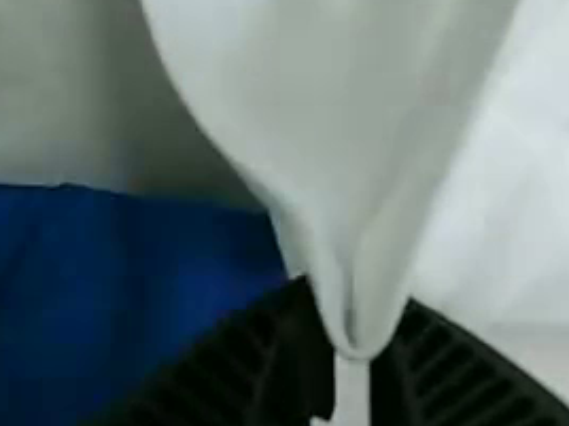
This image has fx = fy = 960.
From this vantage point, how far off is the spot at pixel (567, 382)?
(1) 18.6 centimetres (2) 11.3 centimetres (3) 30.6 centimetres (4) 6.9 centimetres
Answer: 1
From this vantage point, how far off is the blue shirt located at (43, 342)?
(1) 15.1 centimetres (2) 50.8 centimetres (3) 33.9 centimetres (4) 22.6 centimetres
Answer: 1
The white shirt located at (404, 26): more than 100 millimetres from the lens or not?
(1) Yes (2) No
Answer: 1
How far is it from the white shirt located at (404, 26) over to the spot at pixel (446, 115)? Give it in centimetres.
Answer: 1.4 centimetres.
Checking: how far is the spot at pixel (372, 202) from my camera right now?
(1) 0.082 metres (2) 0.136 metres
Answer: 2
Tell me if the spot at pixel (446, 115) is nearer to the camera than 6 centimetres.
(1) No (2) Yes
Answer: 1
